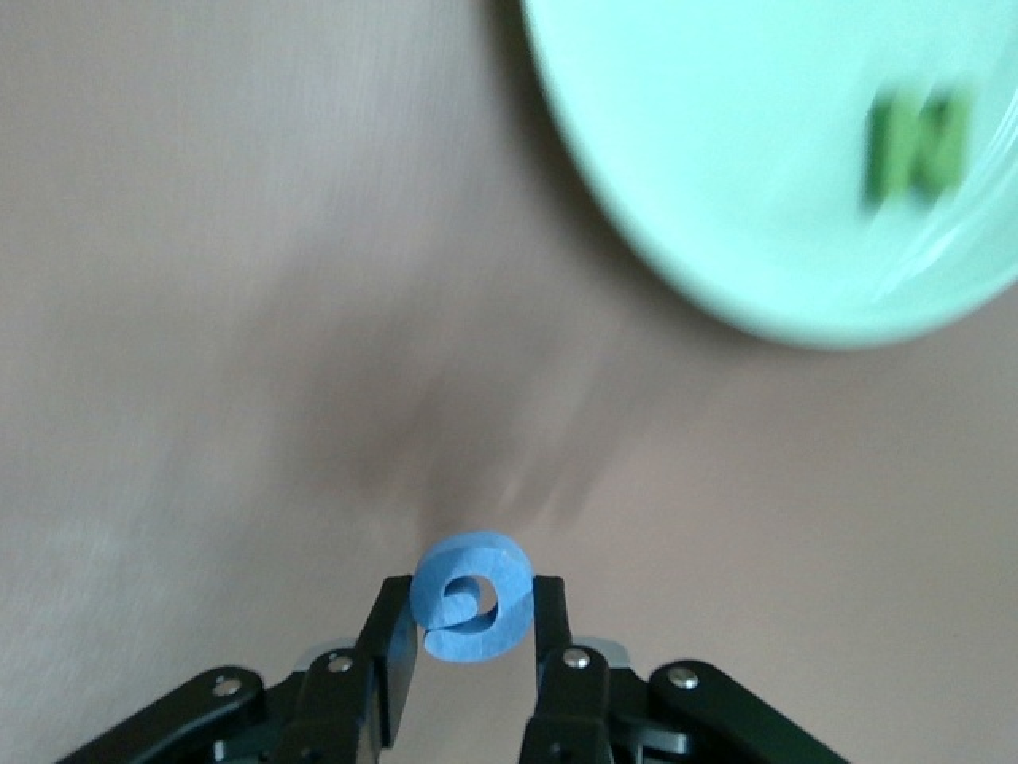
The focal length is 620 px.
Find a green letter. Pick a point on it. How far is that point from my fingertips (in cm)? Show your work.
Where the fingertips would meet: at (472, 608), depth ≈ 16.4 cm
Green letter: at (921, 147), depth ≈ 18.6 cm
Forward = object depth − fingertip depth = 18.6 − 16.4 = 2.2 cm
Right of the fingertips ≈ 13.6 cm
Down from the fingertips ≈ -13.2 cm
Total distance = √(forward² + right² + down²) = √(2.2² + 13.6² + (-13.2)²) = 19.1 cm
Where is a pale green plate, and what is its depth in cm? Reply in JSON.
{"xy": [716, 177], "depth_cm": 17.5}
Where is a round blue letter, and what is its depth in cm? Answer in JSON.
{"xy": [470, 575], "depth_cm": 15.5}
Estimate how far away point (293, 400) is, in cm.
16.5
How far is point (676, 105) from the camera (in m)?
0.169
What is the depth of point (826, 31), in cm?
17.6
